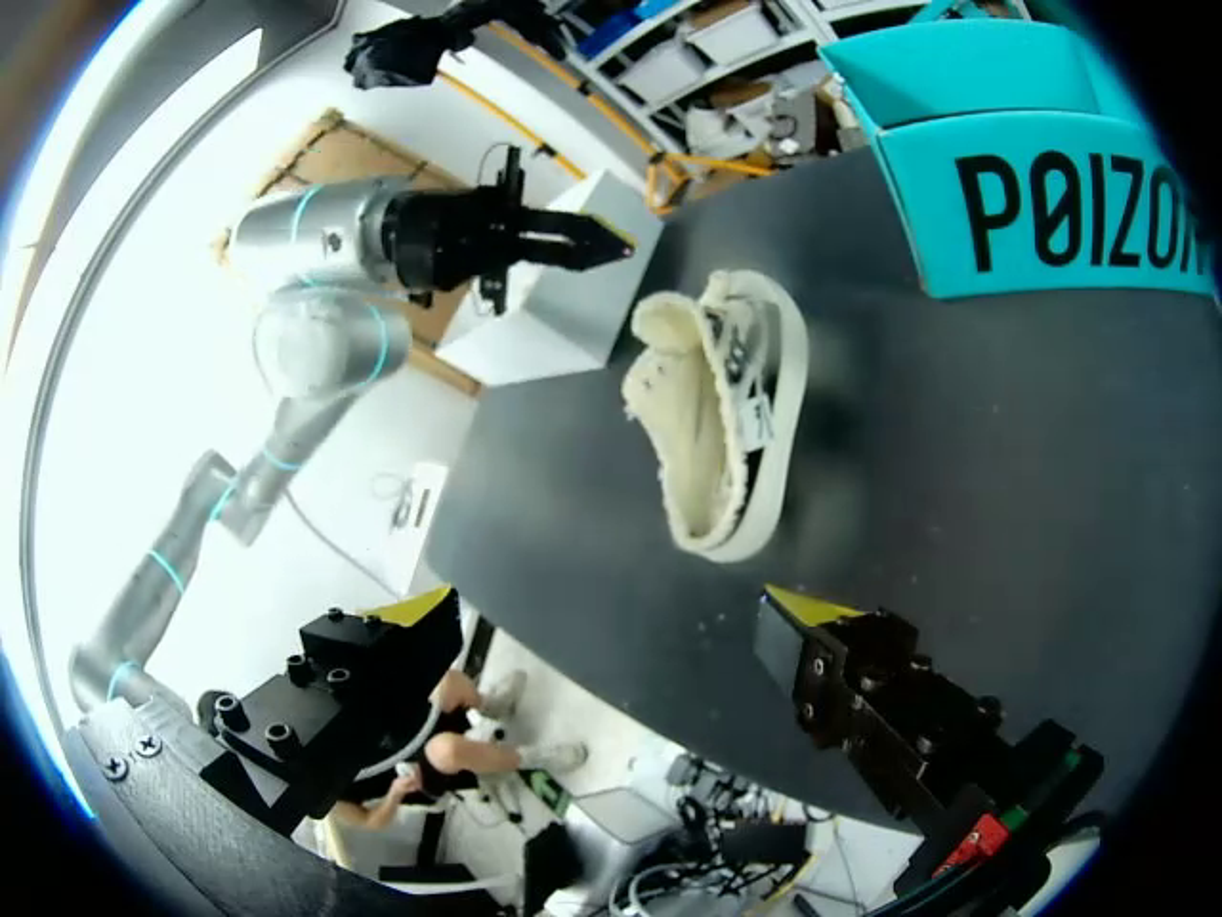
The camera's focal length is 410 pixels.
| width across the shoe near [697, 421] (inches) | 5 |
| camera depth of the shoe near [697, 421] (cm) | 32 |
